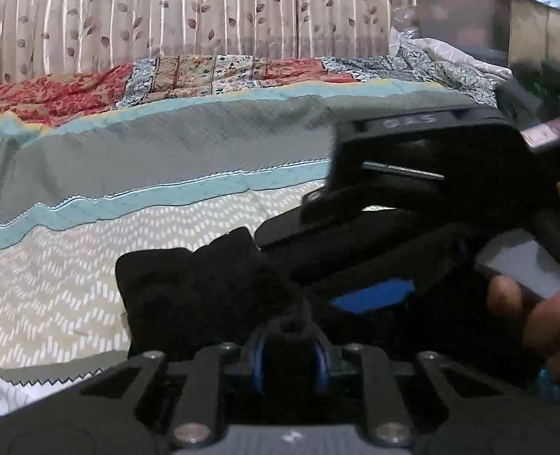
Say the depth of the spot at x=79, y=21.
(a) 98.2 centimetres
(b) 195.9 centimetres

a

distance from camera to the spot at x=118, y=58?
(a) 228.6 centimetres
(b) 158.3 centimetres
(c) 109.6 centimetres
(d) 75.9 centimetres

c

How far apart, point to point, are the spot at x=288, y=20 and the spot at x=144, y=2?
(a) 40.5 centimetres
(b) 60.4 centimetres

b

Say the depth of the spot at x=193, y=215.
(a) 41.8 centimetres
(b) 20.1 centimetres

a

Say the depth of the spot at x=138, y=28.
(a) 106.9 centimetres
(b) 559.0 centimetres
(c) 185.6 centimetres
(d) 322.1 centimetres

a

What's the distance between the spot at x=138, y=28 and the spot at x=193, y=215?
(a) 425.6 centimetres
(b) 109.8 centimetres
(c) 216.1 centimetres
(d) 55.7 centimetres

b

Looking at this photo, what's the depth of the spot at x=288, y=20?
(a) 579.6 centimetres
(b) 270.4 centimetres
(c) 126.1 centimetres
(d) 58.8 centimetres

c

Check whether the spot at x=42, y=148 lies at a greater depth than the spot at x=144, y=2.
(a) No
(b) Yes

a

